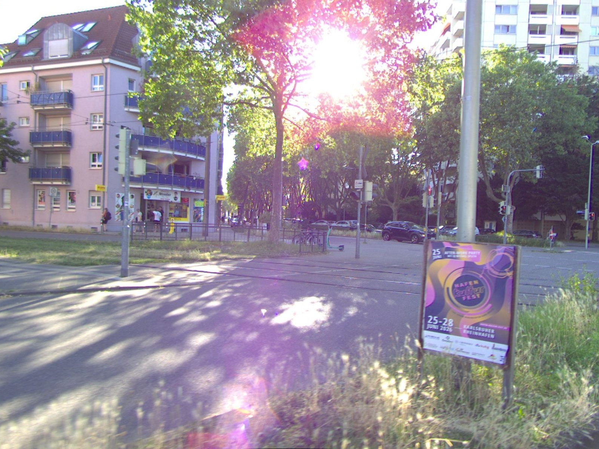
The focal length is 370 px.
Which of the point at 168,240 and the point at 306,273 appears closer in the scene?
the point at 306,273

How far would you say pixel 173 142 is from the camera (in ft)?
95.7

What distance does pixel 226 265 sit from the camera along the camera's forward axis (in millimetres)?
10745

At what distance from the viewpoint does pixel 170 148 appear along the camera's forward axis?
2910 cm

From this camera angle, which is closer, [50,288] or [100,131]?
[50,288]

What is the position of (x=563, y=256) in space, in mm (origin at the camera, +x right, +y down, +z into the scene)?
(12186, 1446, 17249)

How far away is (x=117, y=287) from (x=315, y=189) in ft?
219

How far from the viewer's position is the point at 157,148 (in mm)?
28428

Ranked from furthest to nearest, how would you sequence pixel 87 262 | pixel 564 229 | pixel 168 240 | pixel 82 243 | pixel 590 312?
pixel 564 229 → pixel 168 240 → pixel 82 243 → pixel 87 262 → pixel 590 312

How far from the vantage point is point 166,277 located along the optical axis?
8392 millimetres

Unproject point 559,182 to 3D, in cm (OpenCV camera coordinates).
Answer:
(3003, -470, 4329)

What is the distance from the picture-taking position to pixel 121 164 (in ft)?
29.3

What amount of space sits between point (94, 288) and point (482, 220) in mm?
53050

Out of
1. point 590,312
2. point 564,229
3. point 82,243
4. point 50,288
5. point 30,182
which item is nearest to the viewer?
point 590,312

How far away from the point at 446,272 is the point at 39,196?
33.7 meters

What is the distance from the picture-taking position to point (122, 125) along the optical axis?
29.2 ft

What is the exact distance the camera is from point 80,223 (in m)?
24.5

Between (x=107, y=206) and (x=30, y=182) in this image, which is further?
(x=30, y=182)

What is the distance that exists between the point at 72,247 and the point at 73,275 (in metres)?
6.46

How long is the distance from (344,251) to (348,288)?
28.2 ft

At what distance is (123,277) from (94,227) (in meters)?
22.2

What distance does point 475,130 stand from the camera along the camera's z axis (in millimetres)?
2945

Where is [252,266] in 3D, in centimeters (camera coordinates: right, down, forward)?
(-139, 120, 1088)
